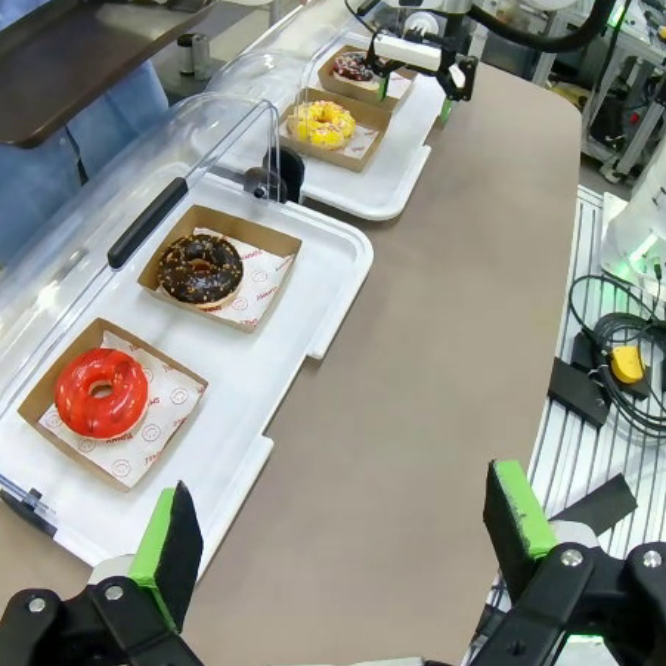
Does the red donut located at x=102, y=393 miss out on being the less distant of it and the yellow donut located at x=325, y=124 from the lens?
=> No
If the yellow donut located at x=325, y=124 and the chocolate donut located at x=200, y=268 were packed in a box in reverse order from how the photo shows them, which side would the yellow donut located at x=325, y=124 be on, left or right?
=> Left
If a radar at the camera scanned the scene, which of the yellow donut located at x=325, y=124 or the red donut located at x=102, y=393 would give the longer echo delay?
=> The yellow donut
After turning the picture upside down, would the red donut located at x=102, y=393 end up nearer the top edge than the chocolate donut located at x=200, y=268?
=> Yes
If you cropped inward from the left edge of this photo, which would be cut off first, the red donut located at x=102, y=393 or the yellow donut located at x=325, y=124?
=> The red donut
